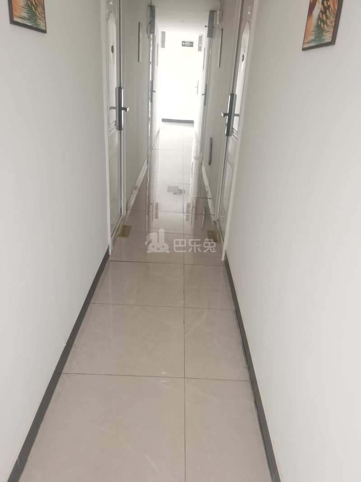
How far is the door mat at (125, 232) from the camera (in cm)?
349.9
